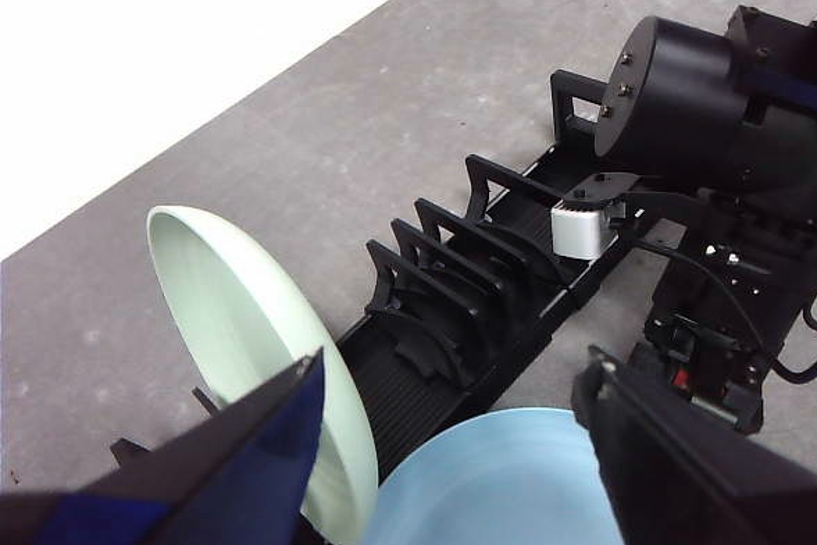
Vertical misalignment, gripper frame, to the blue plate @ (502, 494): how much and which way?
Answer: 19.8 cm down
Determine the axial distance between the fingertips and the blue plate @ (502, 494).
Answer: Approximately 18.2 cm
How much do the fingers need to go left or right to get in line with the blue plate @ (502, 494)?
Answer: 2.8 cm to the right
